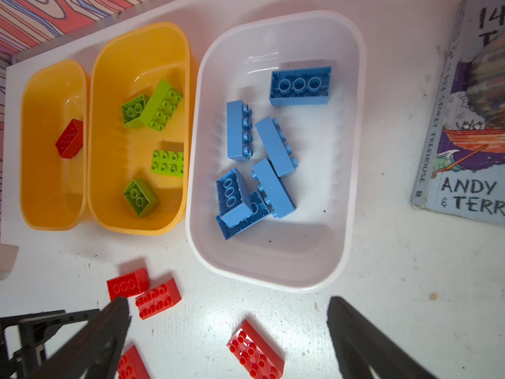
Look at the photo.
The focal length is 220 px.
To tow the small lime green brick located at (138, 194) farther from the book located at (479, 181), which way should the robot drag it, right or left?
Left
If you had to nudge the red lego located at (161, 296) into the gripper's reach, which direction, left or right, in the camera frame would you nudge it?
Right
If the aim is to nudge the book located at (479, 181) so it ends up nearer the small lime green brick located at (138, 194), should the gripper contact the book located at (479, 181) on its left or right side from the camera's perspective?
Right
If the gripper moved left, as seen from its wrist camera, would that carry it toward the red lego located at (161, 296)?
Yes
